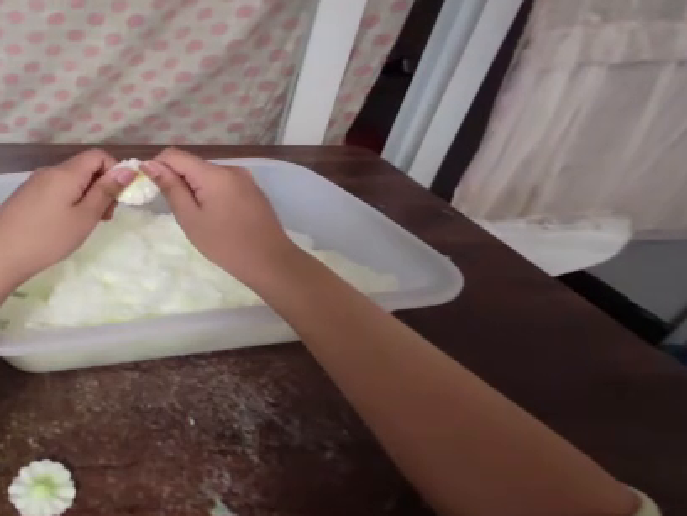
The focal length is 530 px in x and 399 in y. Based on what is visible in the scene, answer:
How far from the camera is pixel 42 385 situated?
13.49 inches

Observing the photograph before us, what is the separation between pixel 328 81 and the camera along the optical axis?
81.8cm

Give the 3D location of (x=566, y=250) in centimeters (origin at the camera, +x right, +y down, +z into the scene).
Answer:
(24.9, -2.4, 85.9)

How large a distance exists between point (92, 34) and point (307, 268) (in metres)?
0.608

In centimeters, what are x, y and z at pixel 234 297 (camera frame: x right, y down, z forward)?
(-6.7, 3.8, 37.7)

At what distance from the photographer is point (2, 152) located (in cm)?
77.1

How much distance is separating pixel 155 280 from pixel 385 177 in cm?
53.4

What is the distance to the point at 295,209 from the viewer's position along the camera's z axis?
21.53 inches

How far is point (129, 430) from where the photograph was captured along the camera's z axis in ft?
1.119

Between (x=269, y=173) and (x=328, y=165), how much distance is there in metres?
0.345

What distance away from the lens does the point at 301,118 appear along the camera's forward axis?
0.852 metres

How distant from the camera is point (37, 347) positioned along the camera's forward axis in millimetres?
295

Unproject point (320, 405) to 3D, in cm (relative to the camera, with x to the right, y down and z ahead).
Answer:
(-1.9, 12.7, 41.1)

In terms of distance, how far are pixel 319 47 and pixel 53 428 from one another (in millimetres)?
715

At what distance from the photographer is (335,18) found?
29.09 inches

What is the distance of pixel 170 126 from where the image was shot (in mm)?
822
